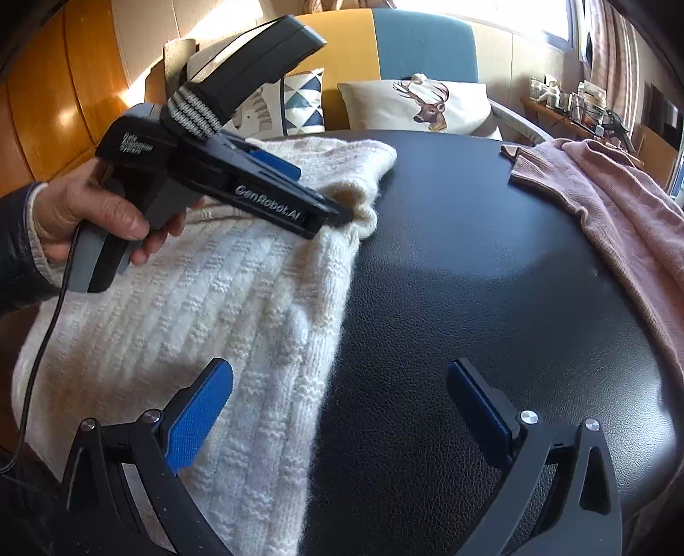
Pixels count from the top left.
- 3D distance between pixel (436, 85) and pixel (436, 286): 807 mm.
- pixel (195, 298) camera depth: 158 mm.
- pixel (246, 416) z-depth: 109 mm.
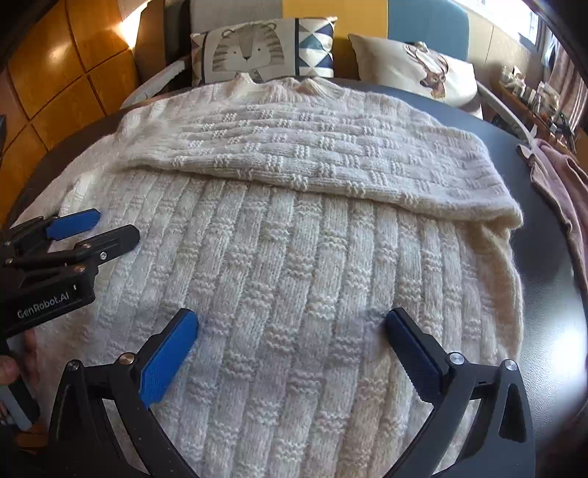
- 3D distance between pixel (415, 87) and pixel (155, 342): 808 mm.
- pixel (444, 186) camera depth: 142 mm.
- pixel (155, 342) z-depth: 72 mm.
